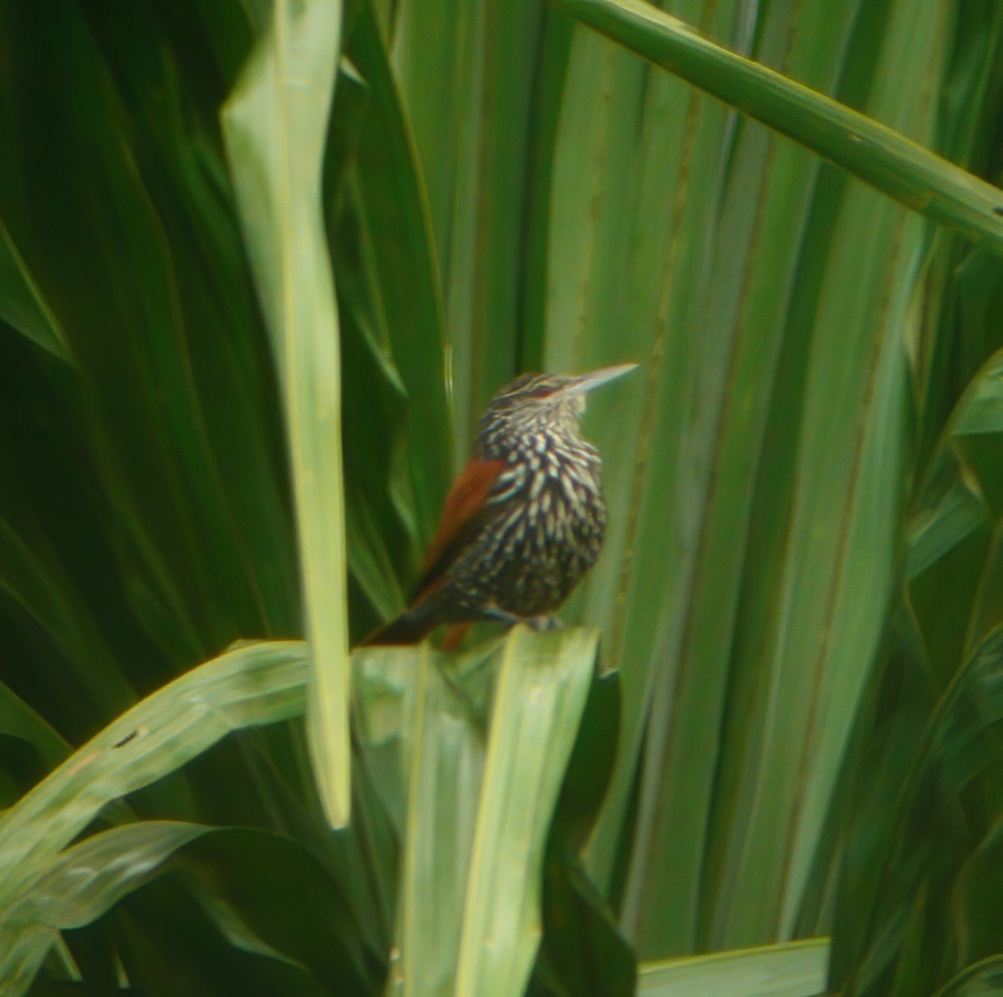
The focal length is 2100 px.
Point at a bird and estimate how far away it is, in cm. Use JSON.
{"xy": [513, 516], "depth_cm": 106.2}
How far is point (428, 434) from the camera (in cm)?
73.4
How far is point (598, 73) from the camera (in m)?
0.804
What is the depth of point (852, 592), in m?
0.802
